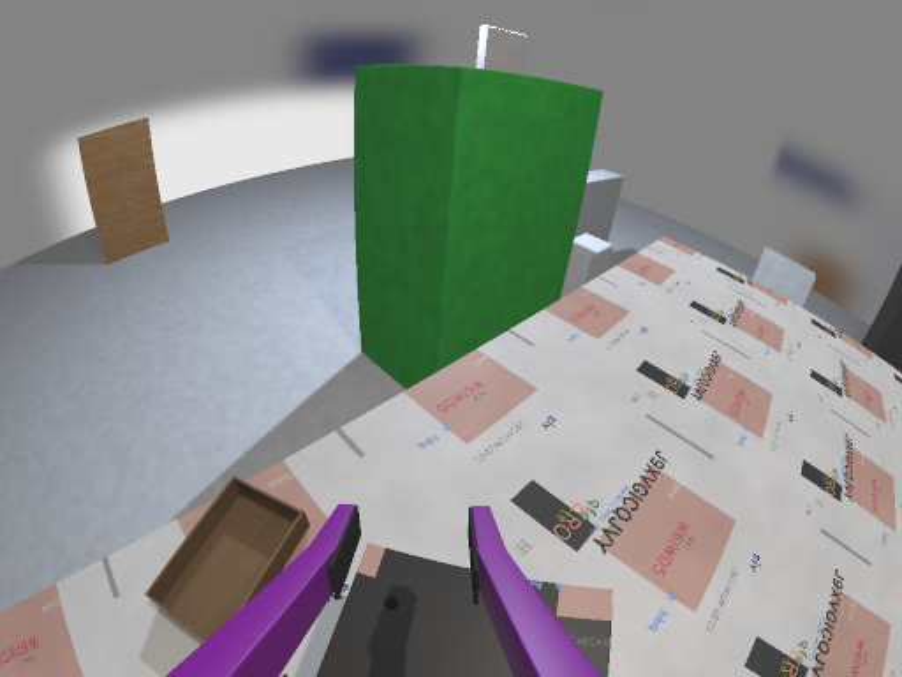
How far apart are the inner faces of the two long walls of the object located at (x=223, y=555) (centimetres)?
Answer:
5.1 cm.
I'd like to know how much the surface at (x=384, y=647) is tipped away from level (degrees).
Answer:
0°.
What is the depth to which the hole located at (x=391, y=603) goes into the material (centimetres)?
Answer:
0.9 cm.
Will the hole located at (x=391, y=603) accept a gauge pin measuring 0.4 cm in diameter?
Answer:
Yes.
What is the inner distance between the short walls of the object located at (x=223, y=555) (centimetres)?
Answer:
9.2 cm.
